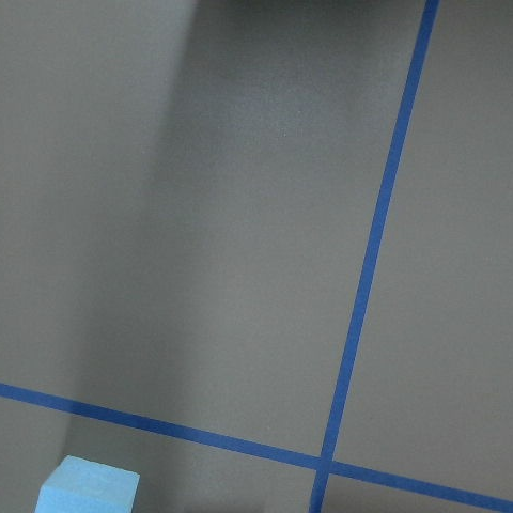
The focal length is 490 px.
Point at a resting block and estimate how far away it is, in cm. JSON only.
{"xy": [80, 486], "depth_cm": 34.1}
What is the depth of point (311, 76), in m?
0.401
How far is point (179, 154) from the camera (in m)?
0.397
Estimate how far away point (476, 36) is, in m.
0.405
